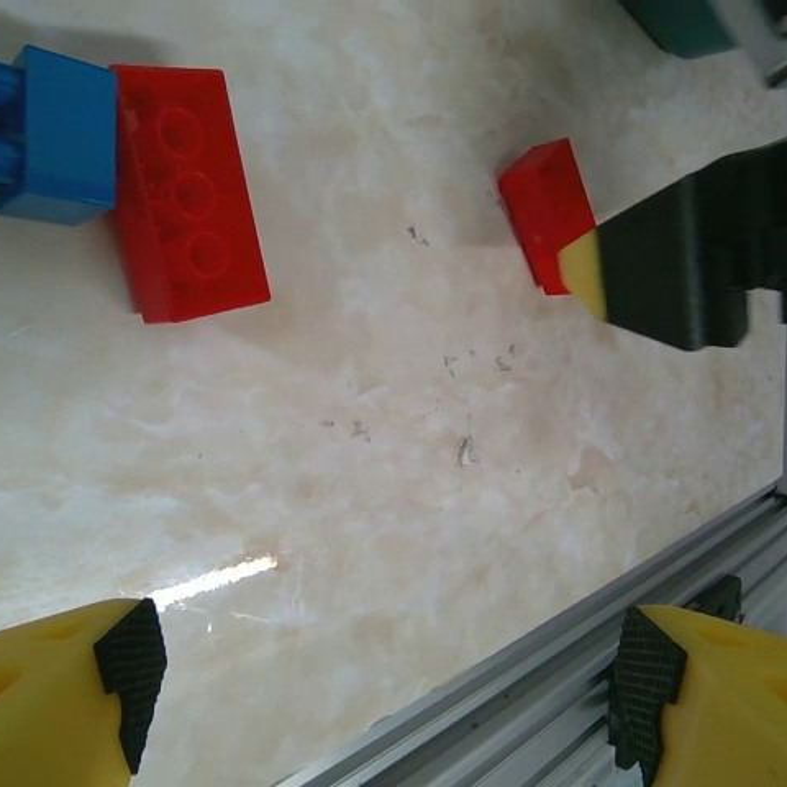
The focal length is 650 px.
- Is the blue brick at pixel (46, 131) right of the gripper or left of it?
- For the blue brick at pixel (46, 131), it's left.
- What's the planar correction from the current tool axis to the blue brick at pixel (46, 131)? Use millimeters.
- Move the gripper 76 mm to the left and 63 mm up.
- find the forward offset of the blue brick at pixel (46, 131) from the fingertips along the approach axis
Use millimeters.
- Estimated 81 mm.
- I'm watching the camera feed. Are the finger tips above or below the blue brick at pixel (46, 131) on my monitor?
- The finger tips appear below the blue brick at pixel (46, 131) in the camera image.
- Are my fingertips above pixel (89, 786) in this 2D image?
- Yes.
